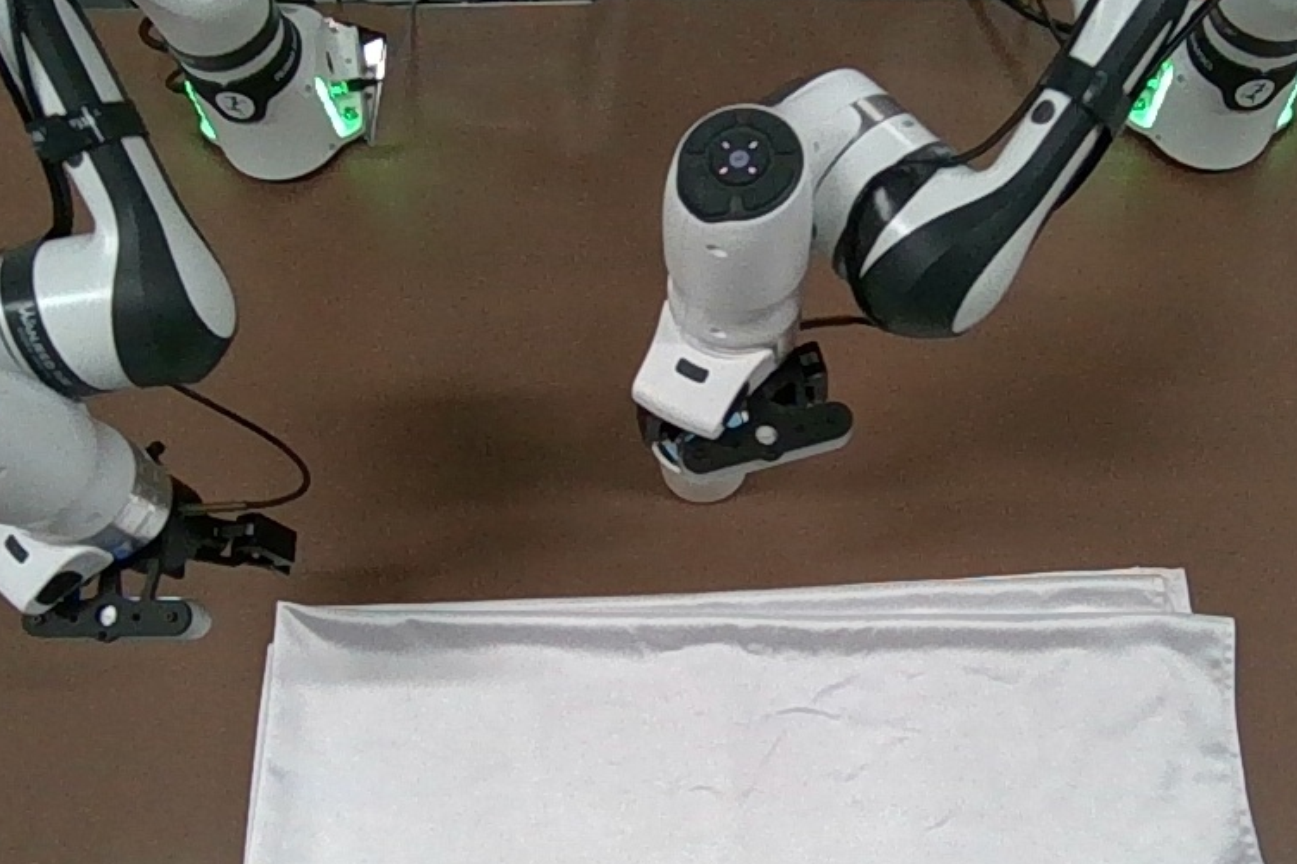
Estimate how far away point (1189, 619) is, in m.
1.07
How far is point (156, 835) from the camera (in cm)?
103.9
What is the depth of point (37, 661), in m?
1.09
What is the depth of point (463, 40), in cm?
134.1
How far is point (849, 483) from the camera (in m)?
1.14
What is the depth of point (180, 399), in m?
1.18
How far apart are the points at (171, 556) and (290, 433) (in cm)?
39.0
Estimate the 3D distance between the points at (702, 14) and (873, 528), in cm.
66.6
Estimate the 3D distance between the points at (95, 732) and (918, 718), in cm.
77.4
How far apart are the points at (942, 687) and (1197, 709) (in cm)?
23.3
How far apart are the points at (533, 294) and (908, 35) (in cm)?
53.3
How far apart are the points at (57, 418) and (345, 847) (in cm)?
51.1
